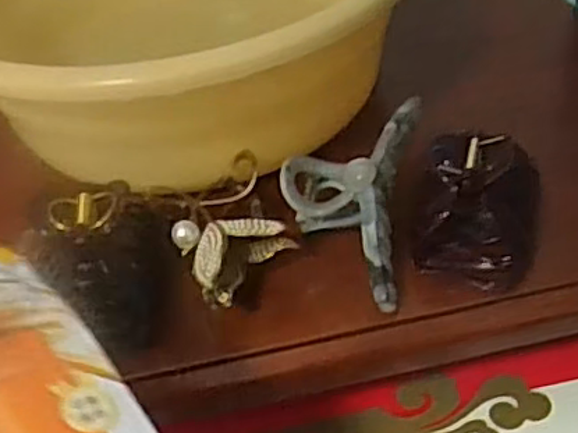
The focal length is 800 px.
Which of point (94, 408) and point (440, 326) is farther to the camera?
point (440, 326)

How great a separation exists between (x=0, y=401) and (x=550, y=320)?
0.267m

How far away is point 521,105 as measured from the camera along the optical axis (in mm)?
526

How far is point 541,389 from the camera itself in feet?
1.405

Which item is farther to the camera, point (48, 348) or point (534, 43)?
point (534, 43)

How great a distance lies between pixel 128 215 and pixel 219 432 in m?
0.123

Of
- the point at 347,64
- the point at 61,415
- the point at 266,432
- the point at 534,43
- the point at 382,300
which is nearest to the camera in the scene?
the point at 61,415

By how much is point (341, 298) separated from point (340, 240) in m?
0.036

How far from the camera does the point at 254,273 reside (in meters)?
0.408

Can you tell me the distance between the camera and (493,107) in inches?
20.88

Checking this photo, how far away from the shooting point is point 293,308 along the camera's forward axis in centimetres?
41.0

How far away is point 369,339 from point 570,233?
0.438ft

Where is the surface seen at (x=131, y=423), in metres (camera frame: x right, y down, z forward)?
(-0.052, 0.070, 0.276)

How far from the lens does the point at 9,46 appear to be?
59.8 cm

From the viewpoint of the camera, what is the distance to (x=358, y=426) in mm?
421

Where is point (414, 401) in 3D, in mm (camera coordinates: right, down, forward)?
(69, 101, 435)

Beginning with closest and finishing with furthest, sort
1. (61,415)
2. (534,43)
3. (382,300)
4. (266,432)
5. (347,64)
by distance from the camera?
1. (61,415)
2. (382,300)
3. (266,432)
4. (347,64)
5. (534,43)

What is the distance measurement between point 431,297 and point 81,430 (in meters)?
0.188

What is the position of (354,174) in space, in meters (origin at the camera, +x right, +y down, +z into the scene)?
(0.033, -0.021, 0.403)

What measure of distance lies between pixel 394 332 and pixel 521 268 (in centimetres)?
8.0

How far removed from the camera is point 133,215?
434 millimetres

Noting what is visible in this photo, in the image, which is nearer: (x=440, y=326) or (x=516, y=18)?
(x=440, y=326)

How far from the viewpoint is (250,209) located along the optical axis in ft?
1.421
